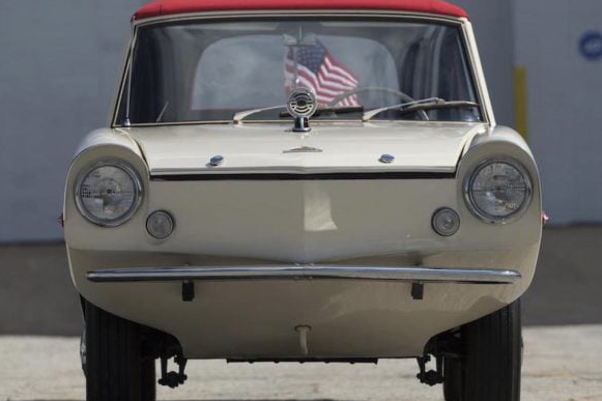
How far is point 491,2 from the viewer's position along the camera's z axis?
29763mm

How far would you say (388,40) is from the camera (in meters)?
12.1

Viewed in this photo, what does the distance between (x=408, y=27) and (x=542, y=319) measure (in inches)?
376

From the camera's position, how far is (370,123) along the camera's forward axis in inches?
447

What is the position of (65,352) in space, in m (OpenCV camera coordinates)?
(-1.43, 0.93, 18.73)

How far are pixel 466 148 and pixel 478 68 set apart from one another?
2052 mm

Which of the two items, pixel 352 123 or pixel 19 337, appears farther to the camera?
pixel 19 337

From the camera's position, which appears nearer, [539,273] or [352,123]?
[352,123]

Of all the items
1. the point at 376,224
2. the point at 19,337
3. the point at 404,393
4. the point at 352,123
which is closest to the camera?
the point at 376,224

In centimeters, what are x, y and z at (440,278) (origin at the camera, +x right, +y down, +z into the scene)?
(43, 24, 955)

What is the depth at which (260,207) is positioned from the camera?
31.5ft

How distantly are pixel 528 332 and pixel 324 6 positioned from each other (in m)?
8.64

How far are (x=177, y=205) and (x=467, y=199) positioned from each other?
2.99 ft

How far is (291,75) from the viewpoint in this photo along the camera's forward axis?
12.0 m

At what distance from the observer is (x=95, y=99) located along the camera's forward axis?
28.7m

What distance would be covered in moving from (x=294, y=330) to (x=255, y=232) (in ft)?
1.88

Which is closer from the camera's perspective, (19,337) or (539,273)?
(19,337)

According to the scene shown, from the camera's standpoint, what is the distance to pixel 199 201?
380 inches

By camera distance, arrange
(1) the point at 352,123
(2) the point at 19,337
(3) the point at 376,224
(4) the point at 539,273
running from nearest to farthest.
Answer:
(3) the point at 376,224, (1) the point at 352,123, (2) the point at 19,337, (4) the point at 539,273

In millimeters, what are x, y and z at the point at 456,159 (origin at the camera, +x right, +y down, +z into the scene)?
(494, -132, 9798)

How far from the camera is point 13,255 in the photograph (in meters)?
26.4

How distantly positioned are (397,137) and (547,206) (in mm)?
18891

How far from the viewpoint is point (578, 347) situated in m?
18.4
